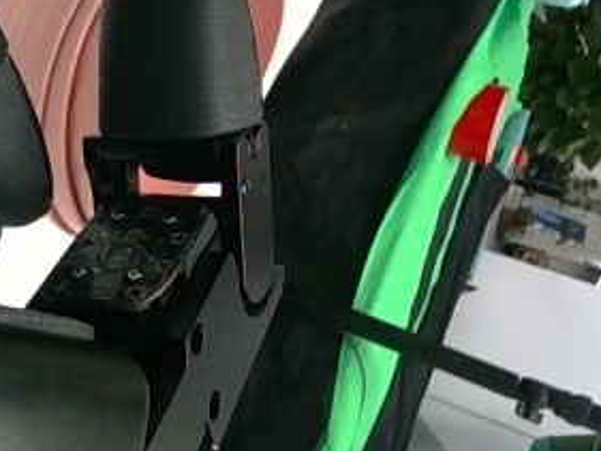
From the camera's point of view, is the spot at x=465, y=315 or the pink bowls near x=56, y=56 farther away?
The spot at x=465, y=315.
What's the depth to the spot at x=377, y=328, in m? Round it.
0.91 m.
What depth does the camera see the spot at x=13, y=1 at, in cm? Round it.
30 cm.
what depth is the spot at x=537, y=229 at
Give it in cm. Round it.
523 cm.
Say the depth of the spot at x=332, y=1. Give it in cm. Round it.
97 cm.
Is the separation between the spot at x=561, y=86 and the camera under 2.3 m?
No.
